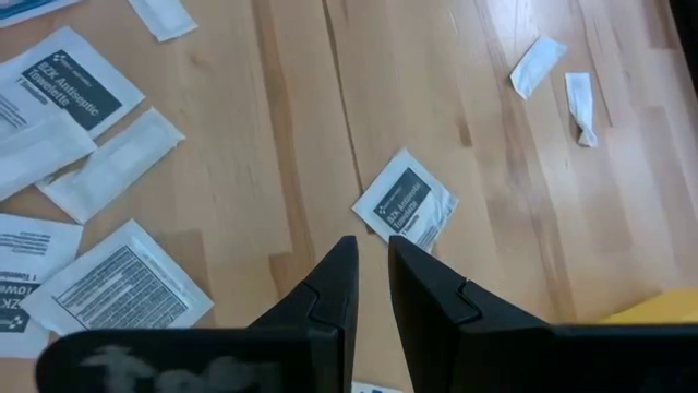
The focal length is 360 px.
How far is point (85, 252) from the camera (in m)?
0.157
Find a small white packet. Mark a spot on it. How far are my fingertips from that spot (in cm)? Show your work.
Where the fingertips would meet: pixel (382, 254), depth ≈ 10.9 cm
Small white packet: pixel (406, 206), depth ≈ 21.3 cm
Ahead = object depth - fingertip depth = 21.3 - 10.9 = 10.4 cm
Right of the fingertips ≈ 2.4 cm
Down from the fingertips ≈ -1.1 cm
Straight-line distance = √(ahead² + right² + down²) = √(10.4² + 2.4² + (-1.1)²) = 10.7 cm
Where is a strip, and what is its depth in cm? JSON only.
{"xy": [541, 58], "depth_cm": 27.2}
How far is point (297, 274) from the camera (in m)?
0.187
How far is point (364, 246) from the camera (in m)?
0.201
